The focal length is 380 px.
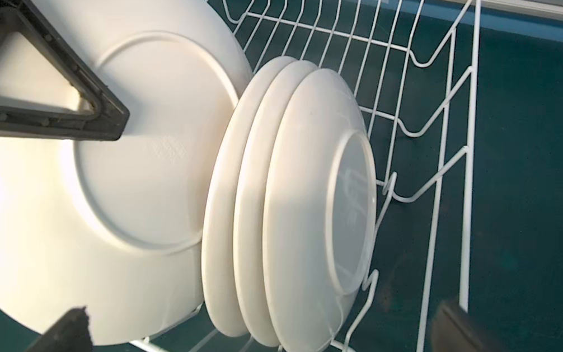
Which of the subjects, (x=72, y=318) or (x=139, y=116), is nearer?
(x=72, y=318)

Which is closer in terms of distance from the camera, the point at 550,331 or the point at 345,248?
the point at 345,248

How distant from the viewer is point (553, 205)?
40.6cm

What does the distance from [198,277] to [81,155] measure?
0.10 meters

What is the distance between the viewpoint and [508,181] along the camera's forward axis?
0.42m

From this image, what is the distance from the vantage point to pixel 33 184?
158 mm

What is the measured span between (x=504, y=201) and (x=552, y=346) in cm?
12.0

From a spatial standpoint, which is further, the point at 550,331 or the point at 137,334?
the point at 550,331

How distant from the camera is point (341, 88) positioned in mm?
274

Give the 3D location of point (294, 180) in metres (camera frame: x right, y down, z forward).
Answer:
(0.007, 0.000, 0.226)

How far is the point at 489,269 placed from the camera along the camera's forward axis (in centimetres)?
37.8

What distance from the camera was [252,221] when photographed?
21.7 centimetres

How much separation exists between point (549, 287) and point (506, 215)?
6.5 centimetres

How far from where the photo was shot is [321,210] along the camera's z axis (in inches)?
9.56

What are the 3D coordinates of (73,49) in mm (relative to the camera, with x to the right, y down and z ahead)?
(-89, -51, 148)

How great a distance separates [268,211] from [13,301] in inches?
4.99

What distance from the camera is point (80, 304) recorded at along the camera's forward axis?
18.3 cm
